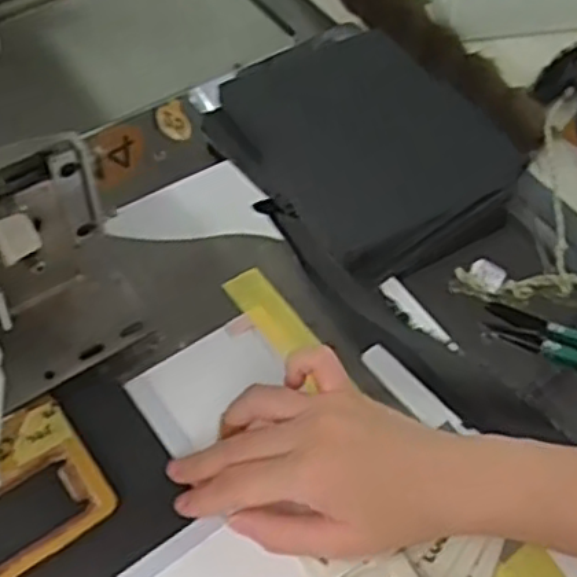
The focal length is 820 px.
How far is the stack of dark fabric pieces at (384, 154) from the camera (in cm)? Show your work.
Endpoints: (280, 53), (477, 239)
Actual size ≈ 18.5 cm
Size in pixels = √((477 − 280)² + (239 − 53)²) = 271 px
Depth = focal length × actual size / size in pixels = 820 × 18.5 / 271 = 56.0 cm
